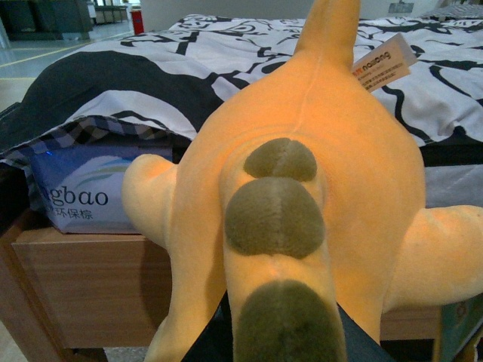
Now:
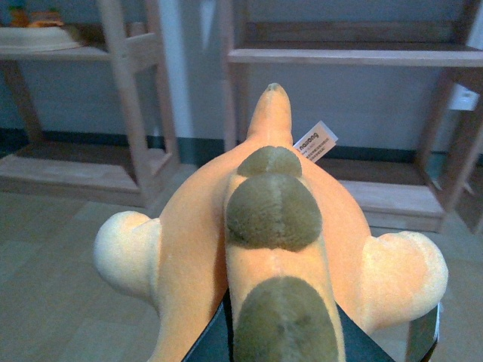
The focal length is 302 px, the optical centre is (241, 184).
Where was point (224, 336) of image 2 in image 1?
on the gripper
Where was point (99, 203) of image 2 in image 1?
hidden
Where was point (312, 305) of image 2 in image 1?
on the gripper
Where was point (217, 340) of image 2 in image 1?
on the gripper
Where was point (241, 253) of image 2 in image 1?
moved
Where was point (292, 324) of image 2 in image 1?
on the gripper
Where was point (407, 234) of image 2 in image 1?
moved
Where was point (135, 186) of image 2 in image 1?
hidden
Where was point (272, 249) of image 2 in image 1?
moved
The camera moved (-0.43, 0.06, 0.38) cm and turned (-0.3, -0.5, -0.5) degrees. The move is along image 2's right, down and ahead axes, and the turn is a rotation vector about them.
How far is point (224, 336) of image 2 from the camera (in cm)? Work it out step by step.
Same point in image 1: it moves with the camera, so can't triangulate
Depth by eye ≈ 6.5 cm
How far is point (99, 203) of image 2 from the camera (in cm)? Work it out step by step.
Same point in image 1: hidden, so can't triangulate
Depth by eye ≈ 101.3 cm
